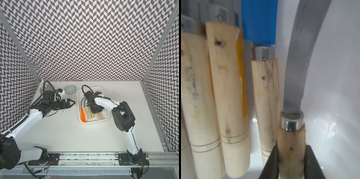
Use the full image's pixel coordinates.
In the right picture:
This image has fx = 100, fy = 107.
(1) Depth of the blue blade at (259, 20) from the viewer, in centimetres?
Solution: 8.2 centimetres
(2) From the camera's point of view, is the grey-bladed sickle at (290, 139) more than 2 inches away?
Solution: yes
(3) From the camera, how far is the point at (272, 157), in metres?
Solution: 0.077 metres
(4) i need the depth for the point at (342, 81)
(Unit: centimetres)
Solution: 9.9 centimetres
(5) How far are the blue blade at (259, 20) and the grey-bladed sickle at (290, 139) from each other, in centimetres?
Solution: 8.7 centimetres
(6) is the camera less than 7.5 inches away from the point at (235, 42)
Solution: yes
